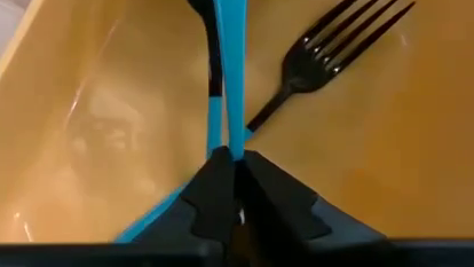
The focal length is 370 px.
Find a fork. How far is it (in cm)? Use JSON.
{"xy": [317, 59], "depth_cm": 15.6}
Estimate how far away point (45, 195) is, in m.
0.156
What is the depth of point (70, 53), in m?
0.137
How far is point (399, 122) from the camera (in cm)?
14.8
